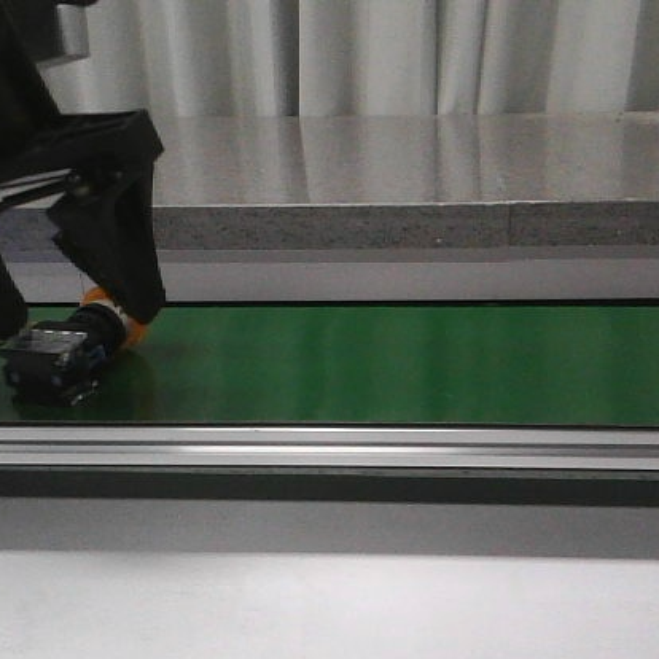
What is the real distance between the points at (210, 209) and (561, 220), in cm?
29.0
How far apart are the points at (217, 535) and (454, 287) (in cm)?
36.9
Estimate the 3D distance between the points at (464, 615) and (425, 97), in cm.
102.8
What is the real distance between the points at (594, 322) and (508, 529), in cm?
14.1
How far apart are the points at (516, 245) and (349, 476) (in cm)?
31.1
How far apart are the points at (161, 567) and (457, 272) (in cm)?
40.2
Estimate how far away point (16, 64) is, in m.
0.321
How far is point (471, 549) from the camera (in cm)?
38.0
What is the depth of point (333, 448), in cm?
36.6
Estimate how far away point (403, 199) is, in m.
0.649
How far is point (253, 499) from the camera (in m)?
0.420
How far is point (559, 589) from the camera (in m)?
0.355
